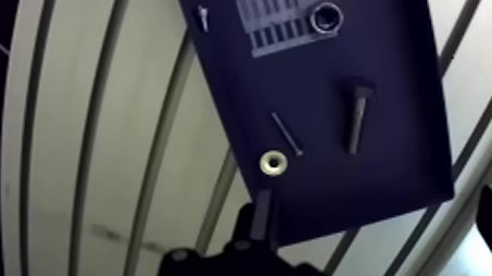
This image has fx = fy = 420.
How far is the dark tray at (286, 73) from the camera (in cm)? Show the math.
True size ≈ 12.6 cm
Edge pixels: (214, 98), (434, 40)
Apparent size = √((434 − 214)² + (98 − 40)²) = 228 px
Depth = focal length × true size / apparent size = 420 × 12.6 / 228 = 23.2 cm
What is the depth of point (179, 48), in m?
0.238
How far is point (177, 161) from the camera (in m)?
0.270
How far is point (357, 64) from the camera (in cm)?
24.5
